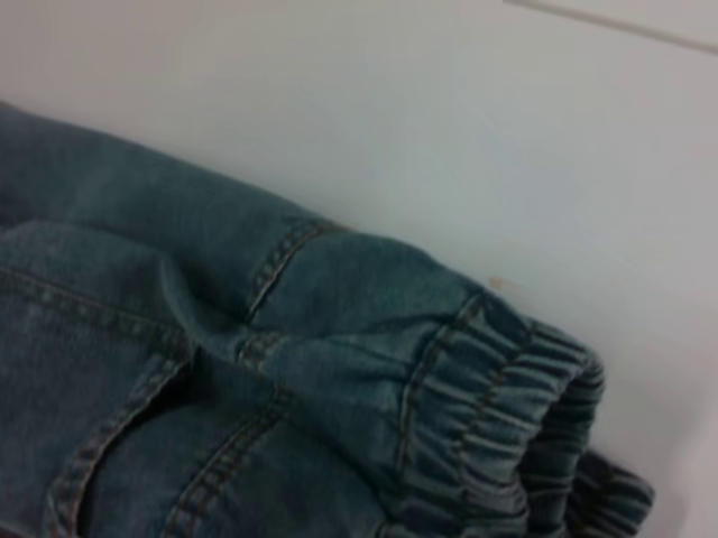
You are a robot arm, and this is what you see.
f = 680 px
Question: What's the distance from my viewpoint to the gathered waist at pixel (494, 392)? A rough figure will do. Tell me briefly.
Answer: The range from the camera to the gathered waist at pixel (494, 392) is 0.21 m.

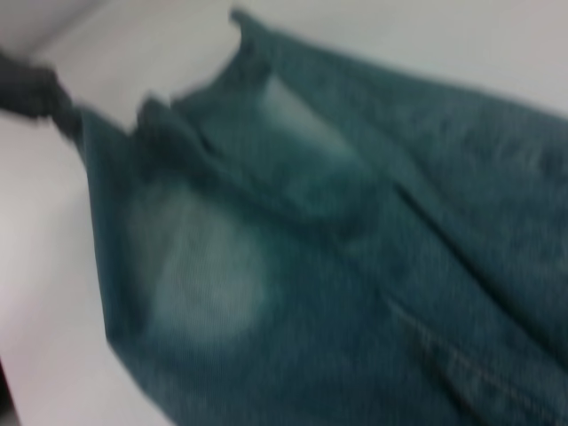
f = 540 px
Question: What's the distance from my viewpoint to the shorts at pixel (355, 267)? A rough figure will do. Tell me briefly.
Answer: The range from the camera to the shorts at pixel (355, 267) is 0.35 m.

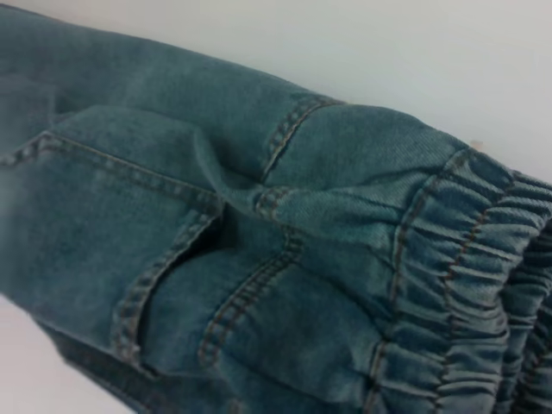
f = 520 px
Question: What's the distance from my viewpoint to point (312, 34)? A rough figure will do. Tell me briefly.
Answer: The range from the camera to point (312, 34) is 0.31 m.

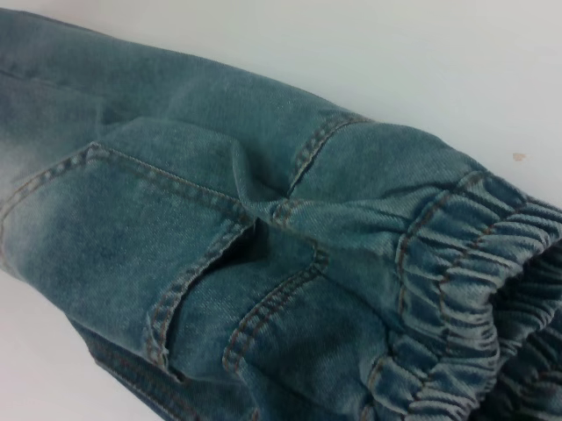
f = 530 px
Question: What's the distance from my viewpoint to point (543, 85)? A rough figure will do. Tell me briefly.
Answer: The range from the camera to point (543, 85) is 0.27 m.

